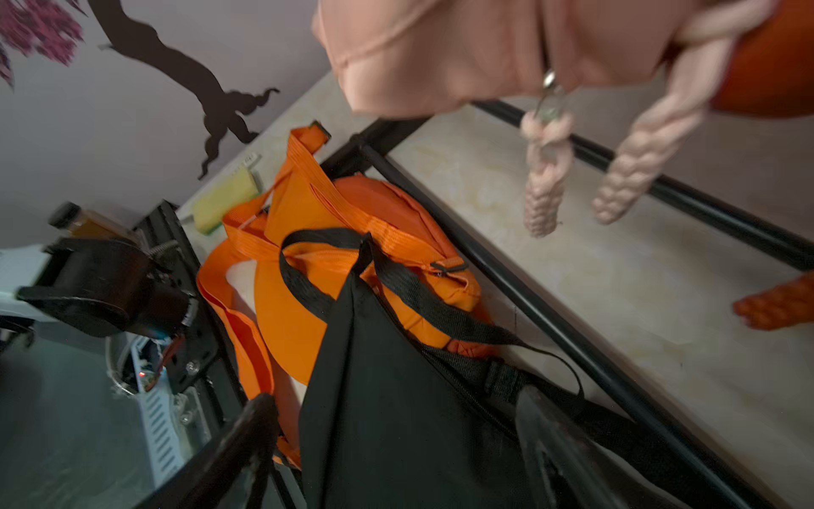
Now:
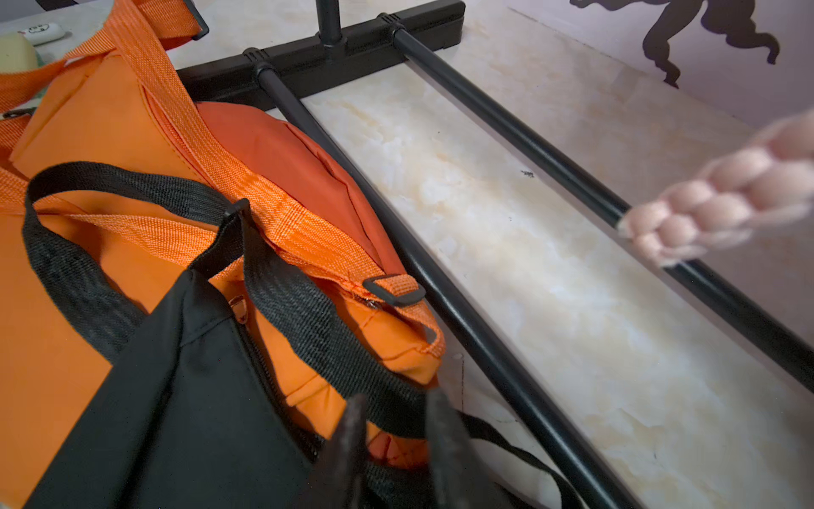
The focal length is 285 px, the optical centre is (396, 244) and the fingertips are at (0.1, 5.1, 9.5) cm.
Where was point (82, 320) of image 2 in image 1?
[308, 305]
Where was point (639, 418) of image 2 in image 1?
[666, 338]
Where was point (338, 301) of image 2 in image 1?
[421, 276]
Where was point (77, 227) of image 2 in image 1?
[296, 262]
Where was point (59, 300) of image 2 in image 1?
[297, 297]
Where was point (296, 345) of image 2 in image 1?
[404, 299]
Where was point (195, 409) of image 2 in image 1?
[365, 336]
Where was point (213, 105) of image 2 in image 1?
[342, 181]
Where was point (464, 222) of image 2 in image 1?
[512, 213]
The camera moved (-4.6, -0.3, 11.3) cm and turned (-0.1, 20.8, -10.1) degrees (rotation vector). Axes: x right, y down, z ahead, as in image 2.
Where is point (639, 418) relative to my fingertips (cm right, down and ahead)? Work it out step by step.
Match in image 1: (666, 338)
Lens distortion: small
With the camera's turn undone = (666, 338) rotated by (0.1, -20.8, 10.1) degrees = (500, 347)
Shift in x = 500 - 639 = -139 px
Pixels from centre = 500 - 396 = 104 px
Depth = (focal length * move right - pixels from centre * move ahead) / shift = (285 * (-4.6) - 104 * 11.3) / (-139) = (-1311 - 1175.2) / (-139) = -2486.2 / (-139) = 17.9 cm
Right of the camera: about 15.2 cm
Down from the camera: about 10.2 cm
From the fingertips = (right, down, depth) - fingertips = (15.2, 10.2, 17.9) - (0.1, 5.1, 9.5) = (15.1, 5.1, 8.4) cm
Would the fingertips close on that exact spot? no
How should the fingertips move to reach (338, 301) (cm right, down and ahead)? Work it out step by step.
Match in image 1: (421, 276)
Lens distortion: small
With the camera's turn undone = (421, 276) rotated by (0.1, -20.8, 10.1) degrees = (310, 271)
Shift in y = 271 - 301 = -30 px
Pixels from centre = 271 - 244 = 27 px
Depth = (focal length * move down - pixels from centre * move ahead) / shift = (285 * (-0.3) - 27 * 11.3) / (-30) = (-85.5 - 305.1) / (-30) = -390.6 / (-30) = 13.0 cm
Right of the camera: about -2.6 cm
Down from the camera: about 2.4 cm
From the fingertips = (right, down, depth) - fingertips = (-2.6, 2.4, 13.0) - (0.1, 5.1, 9.5) = (-2.7, -2.7, 3.5) cm
Would the fingertips close on that exact spot? no
